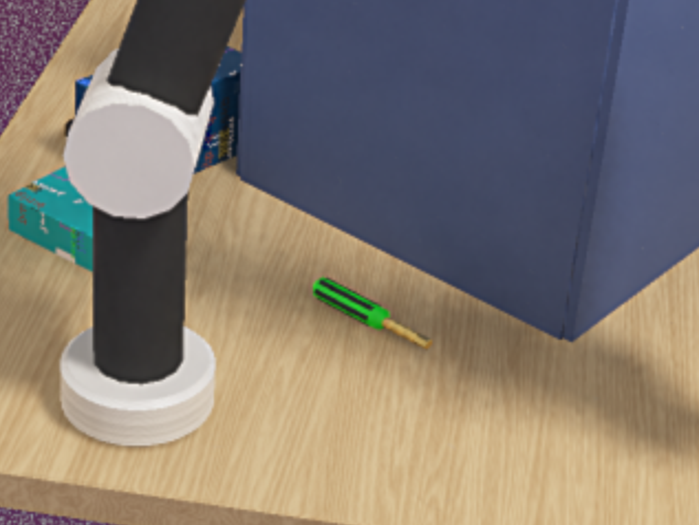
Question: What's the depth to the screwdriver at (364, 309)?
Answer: 114 centimeters

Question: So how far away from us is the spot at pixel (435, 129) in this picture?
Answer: 115 centimeters

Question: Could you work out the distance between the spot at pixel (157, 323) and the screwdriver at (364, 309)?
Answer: 19 centimeters

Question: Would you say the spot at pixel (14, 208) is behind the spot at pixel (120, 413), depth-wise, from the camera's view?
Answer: yes

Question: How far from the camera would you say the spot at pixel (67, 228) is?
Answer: 117 centimeters

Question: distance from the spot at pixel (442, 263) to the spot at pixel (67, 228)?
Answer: 27 centimeters

